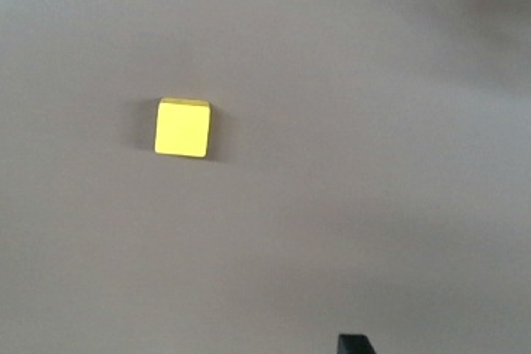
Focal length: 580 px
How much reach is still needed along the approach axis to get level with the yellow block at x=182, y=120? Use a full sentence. Looking down the gripper's axis, the fingertips are behind the yellow block at x=182, y=120 by 39.7 centimetres.
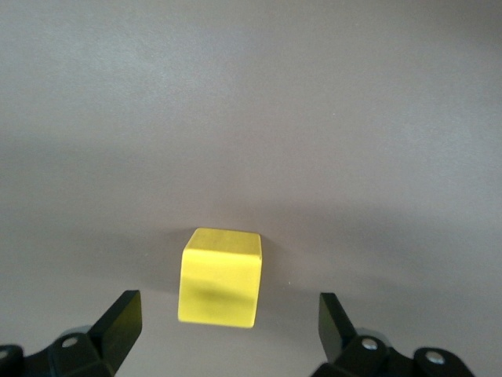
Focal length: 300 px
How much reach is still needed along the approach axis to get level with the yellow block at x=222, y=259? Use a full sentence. Looking down the gripper's axis, the fingertips are behind the yellow block at x=222, y=259 by 2.2 centimetres.
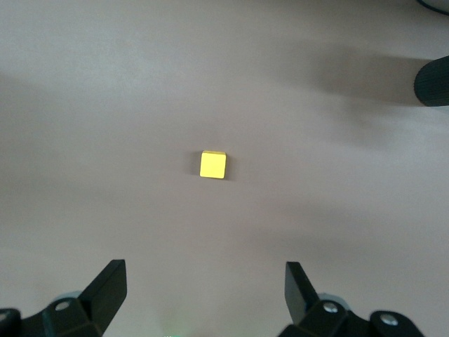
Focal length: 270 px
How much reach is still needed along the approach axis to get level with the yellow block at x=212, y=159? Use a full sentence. Looking down the gripper's axis, the fingertips are behind the yellow block at x=212, y=159 by 39.7 centimetres.
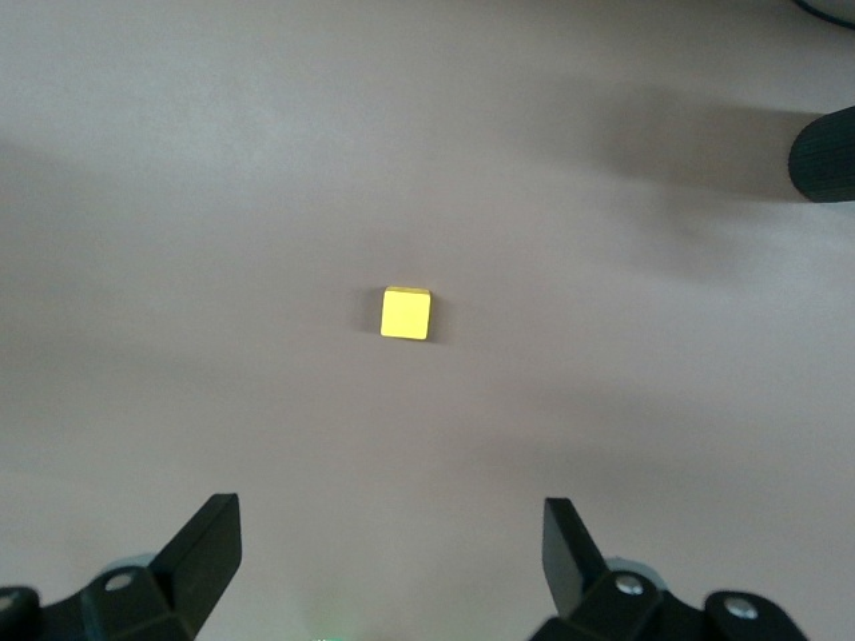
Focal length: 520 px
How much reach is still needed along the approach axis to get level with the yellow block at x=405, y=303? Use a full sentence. Looking down the gripper's axis, the fingertips are behind the yellow block at x=405, y=303 by 39.7 centimetres.
